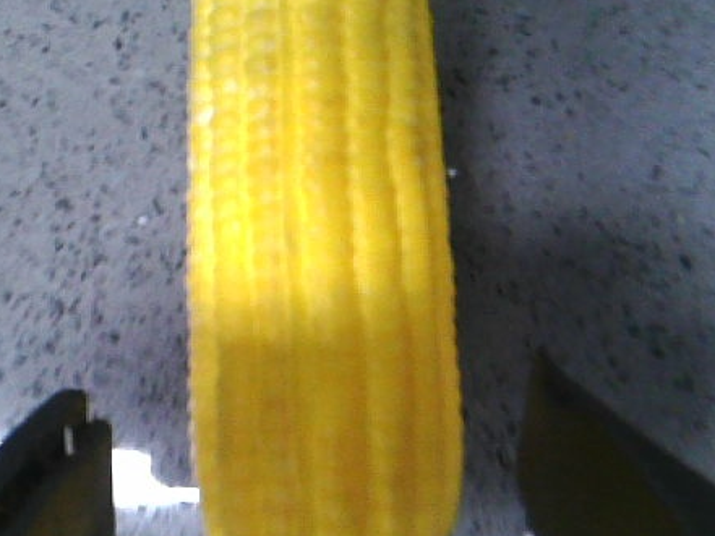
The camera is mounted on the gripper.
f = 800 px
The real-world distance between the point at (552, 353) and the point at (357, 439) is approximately 2.6 inches.
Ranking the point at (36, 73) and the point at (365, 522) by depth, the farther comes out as the point at (36, 73).
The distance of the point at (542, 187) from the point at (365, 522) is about 3.5 inches.
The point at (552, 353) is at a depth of 7.4 inches.
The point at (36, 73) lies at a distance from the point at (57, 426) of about 4.3 inches.
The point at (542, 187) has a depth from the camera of 7.4 inches.
